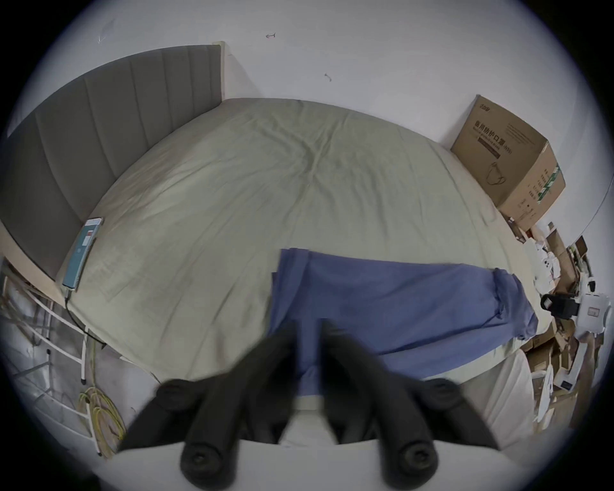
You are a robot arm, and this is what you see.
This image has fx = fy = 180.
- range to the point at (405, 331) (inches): 8
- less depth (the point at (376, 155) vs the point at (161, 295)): point at (161, 295)
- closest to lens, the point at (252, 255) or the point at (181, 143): point at (252, 255)
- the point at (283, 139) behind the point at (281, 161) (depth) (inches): 3
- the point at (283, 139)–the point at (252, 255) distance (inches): 14
